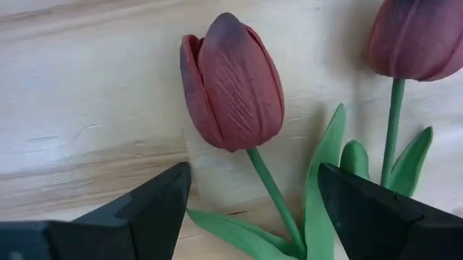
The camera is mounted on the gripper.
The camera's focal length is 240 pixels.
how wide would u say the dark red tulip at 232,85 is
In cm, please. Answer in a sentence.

The dark red tulip at 232,85 is approximately 3.1 cm in width.

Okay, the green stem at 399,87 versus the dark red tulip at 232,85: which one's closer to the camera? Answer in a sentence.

Depth-wise, of the green stem at 399,87 and the dark red tulip at 232,85, the nearer is the dark red tulip.

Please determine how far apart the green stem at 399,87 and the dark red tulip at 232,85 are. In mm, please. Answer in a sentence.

The distance from the green stem at 399,87 to the dark red tulip at 232,85 is 78 mm.

